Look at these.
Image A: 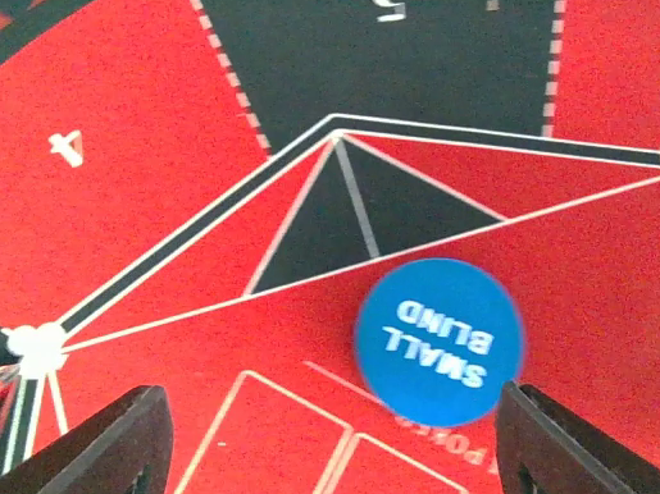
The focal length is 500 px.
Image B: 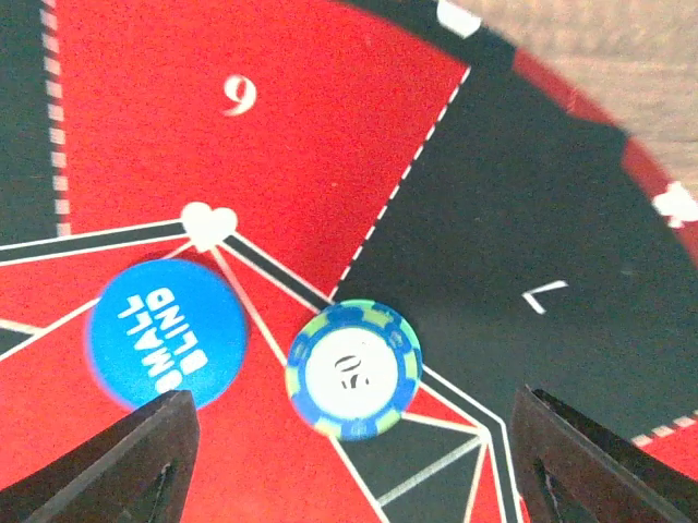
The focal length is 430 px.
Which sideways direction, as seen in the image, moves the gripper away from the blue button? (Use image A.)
left
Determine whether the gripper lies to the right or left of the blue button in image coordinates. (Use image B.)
right
